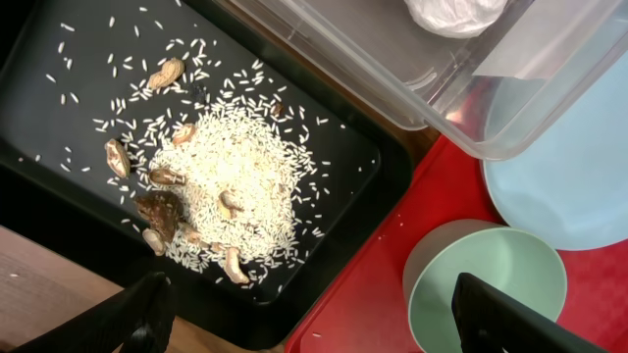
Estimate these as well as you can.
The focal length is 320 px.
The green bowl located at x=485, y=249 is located 22.6 centimetres from the end effector's fingertips.
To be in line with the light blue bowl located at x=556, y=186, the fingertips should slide 19.7 centimetres right.
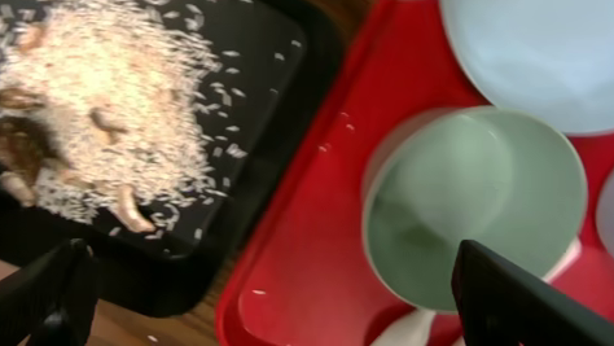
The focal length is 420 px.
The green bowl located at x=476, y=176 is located 20.6 centimetres from the end effector's fingertips.
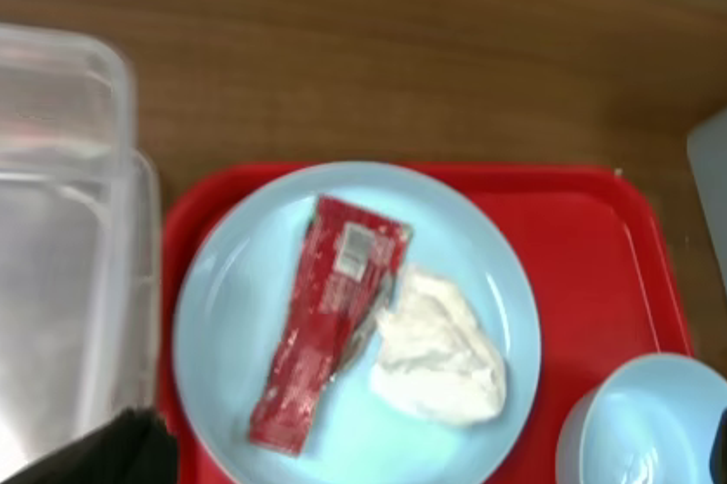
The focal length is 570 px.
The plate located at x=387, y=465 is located 20.0 centimetres from the end effector's fingertips.
